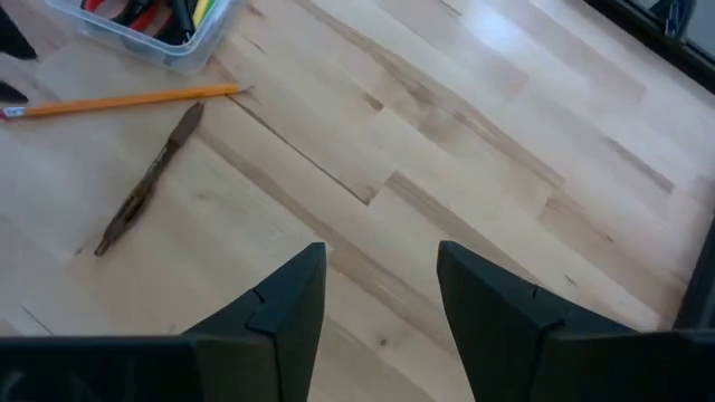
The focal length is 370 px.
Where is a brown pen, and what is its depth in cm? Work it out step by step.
Pixel: (149, 180)
Edges: (101, 254), (203, 104)
Size in the image = √((203 - 101)² + (254 - 104)²) = 181 px
Physical size ≈ 14.1 cm
Depth = focal length · physical size / size in the image = 370 · 14.1 / 181 = 28.8 cm
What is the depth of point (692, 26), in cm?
40.1
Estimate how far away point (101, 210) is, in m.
0.27
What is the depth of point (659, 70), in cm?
40.4
